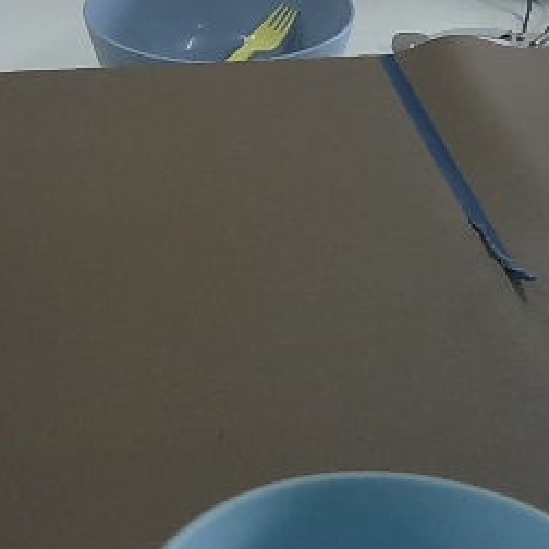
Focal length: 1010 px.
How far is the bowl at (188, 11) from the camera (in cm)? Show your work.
Real span ≈ 19.5 cm
Edges: (86, 15), (351, 4)
Apparent span = sqrt((351 - 86)^2 + (15 - 4)^2) = 265 px
Distance = focal length * real span / apparent span = 1010 * 19.5 / 265 = 74.3 cm
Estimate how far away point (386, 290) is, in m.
0.457
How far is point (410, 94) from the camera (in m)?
0.615
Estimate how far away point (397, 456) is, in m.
0.376
